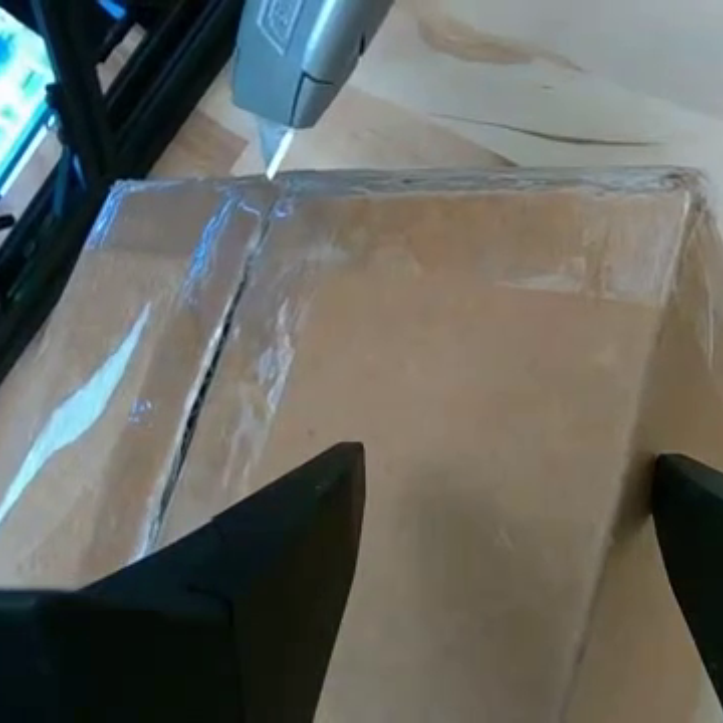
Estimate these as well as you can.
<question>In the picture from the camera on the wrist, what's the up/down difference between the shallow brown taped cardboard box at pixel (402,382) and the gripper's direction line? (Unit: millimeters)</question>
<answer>up 7 mm</answer>
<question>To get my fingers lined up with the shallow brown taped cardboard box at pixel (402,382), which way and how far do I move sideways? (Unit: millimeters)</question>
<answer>left 20 mm</answer>
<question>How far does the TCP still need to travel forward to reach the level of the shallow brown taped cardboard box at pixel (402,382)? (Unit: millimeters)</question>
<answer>27 mm</answer>
